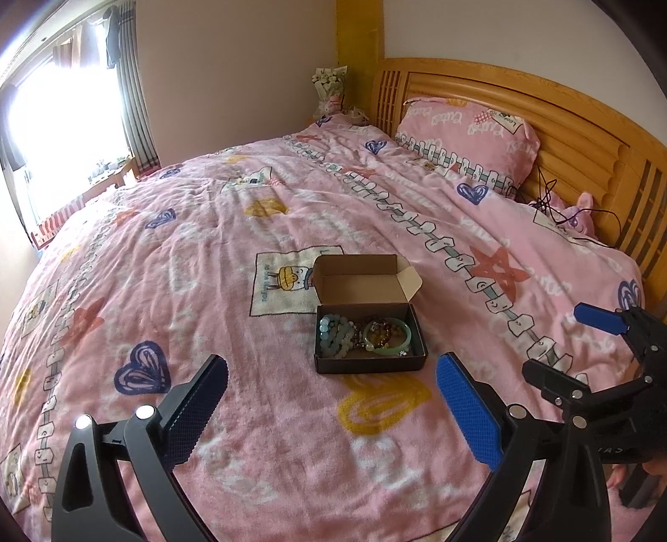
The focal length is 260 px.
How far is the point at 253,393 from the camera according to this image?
324 mm

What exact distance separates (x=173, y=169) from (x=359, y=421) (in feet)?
4.626

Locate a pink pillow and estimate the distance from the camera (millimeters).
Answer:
[467,141], 806 millimeters

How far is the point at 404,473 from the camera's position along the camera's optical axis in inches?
9.09

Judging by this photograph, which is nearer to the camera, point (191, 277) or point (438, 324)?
point (438, 324)

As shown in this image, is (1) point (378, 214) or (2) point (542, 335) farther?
(1) point (378, 214)

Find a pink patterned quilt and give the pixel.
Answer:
(206,251)

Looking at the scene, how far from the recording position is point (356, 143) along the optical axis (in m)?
1.129

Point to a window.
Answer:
(67, 137)

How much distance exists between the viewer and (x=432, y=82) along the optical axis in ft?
3.109

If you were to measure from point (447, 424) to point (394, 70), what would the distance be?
1636 mm

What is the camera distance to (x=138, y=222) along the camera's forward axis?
70.2 centimetres

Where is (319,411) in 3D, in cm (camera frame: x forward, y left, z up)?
(30.4, 1.8, -18.3)

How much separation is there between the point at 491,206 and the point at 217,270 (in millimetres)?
707

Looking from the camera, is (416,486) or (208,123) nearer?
(416,486)

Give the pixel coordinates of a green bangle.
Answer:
(408, 333)

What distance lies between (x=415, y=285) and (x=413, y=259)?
11.8 centimetres

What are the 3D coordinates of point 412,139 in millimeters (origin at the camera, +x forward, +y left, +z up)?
(1057, -364, 616)

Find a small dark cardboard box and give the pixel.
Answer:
[370,364]

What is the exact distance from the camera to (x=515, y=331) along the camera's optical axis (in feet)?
1.207

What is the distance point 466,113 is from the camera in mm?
789

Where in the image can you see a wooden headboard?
(564, 125)

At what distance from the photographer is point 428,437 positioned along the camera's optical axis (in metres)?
0.261
